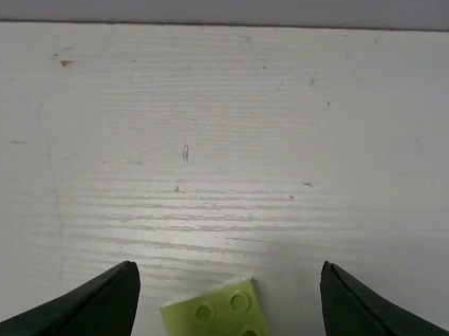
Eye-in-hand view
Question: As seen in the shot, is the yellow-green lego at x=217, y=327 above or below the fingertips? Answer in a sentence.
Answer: In the shot, the yellow-green lego at x=217, y=327 is below the fingertips.

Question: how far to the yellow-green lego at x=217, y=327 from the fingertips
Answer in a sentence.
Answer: The separation between the fingertips and the yellow-green lego at x=217, y=327 measures 1.9in.

